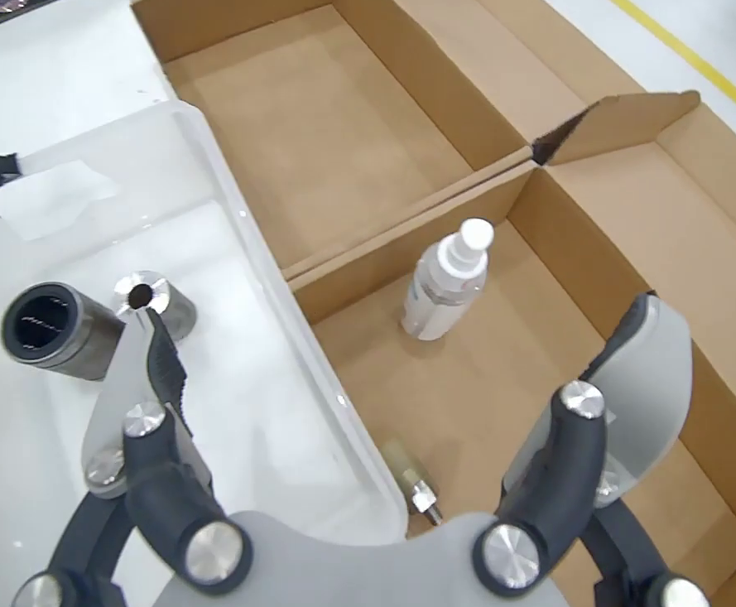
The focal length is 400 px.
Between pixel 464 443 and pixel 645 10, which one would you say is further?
pixel 645 10

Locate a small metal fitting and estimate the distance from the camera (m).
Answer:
[415, 490], 0.253 m

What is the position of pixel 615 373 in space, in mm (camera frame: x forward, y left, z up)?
(85, -55, -16)

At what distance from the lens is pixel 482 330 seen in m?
0.307

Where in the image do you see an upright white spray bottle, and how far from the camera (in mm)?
(444, 283), 210 mm

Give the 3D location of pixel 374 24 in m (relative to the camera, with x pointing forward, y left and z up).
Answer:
(0.381, -0.005, 0.281)

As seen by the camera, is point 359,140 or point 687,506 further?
point 359,140

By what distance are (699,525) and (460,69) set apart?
39.0 centimetres

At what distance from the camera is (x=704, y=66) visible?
139.8cm

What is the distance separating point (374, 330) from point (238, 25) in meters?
0.356

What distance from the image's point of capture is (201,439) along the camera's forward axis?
28.4cm

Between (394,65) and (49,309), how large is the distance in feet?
1.181

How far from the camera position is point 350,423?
7.65 inches

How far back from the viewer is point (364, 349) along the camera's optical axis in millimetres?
302

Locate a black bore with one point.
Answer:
(59,336)

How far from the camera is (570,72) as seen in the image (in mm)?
431

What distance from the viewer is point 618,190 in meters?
0.298

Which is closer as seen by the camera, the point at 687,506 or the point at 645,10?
the point at 687,506

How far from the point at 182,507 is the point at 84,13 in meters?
0.588

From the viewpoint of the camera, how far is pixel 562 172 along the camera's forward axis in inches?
11.17

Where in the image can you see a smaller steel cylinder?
(154, 304)
